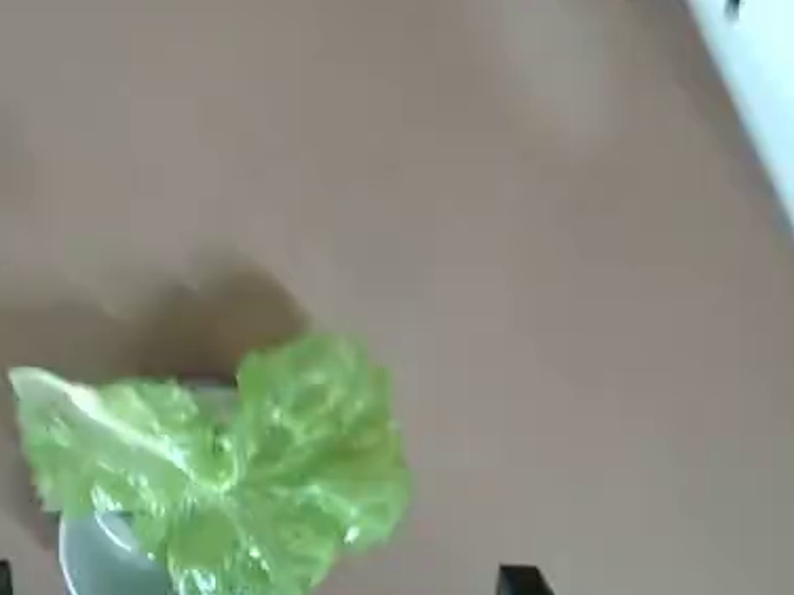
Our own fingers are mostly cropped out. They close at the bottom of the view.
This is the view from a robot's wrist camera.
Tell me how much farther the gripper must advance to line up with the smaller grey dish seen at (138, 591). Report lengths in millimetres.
195 millimeters

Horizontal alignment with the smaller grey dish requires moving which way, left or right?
left

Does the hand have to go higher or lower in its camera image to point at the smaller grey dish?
down

